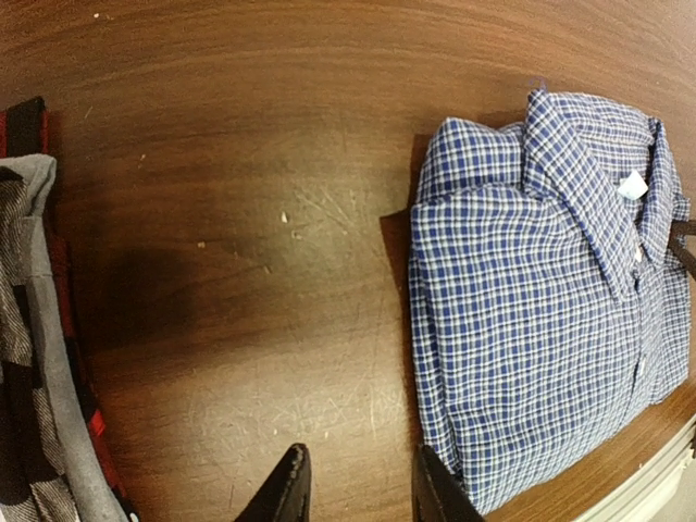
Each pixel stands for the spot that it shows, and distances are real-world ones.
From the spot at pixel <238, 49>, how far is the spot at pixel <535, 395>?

229 mm

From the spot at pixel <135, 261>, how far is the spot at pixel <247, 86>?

95 mm

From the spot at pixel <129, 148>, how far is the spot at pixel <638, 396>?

339 mm

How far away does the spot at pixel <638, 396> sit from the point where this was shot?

195 mm

